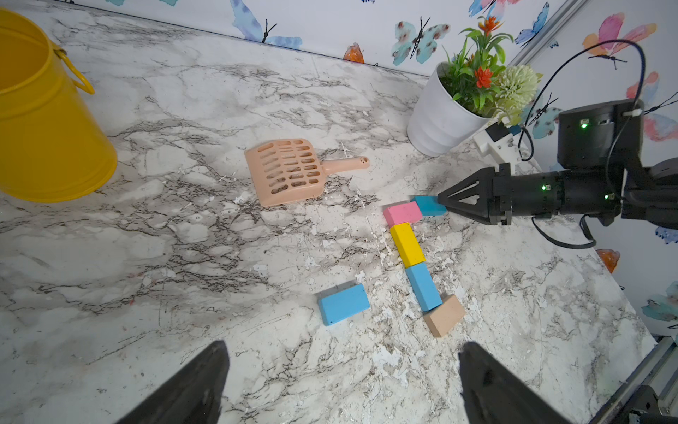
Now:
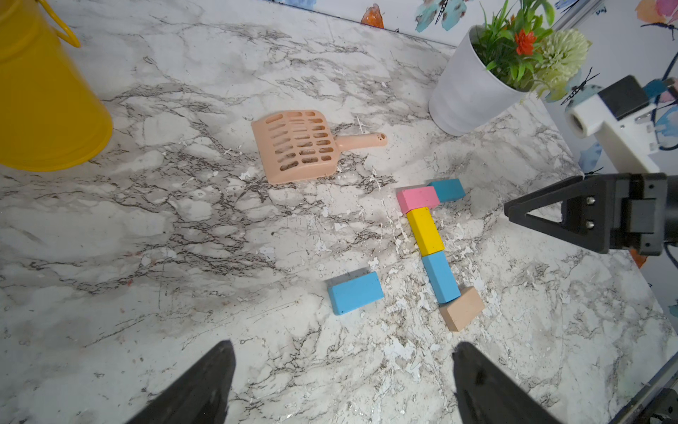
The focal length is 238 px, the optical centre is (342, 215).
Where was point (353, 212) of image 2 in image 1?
[340, 229]
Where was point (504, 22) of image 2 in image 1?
[465, 60]
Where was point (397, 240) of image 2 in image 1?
[382, 253]
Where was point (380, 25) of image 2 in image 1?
[361, 61]
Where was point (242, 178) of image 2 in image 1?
[236, 202]
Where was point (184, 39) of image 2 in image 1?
[183, 80]
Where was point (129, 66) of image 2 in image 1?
[133, 105]
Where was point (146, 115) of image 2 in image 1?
[148, 148]
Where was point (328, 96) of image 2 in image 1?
[315, 125]
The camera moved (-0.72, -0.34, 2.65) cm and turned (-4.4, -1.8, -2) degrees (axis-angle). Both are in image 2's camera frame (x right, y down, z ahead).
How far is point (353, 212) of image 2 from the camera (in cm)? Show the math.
Same point in image 1: (340, 229)
Lens distortion: small
Corrected for the turn = (340, 229) rotated by (4.4, 1.8, 2) degrees = (347, 211)
Shift in x = 347 - 353 = -6 px, too small to triangulate
Estimated depth ≈ 31.0 cm
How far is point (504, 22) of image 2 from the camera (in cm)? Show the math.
Same point in image 1: (465, 60)
Lens distortion: small, but non-square pixels can throw off triangulation
Estimated depth ≈ 32.8 cm
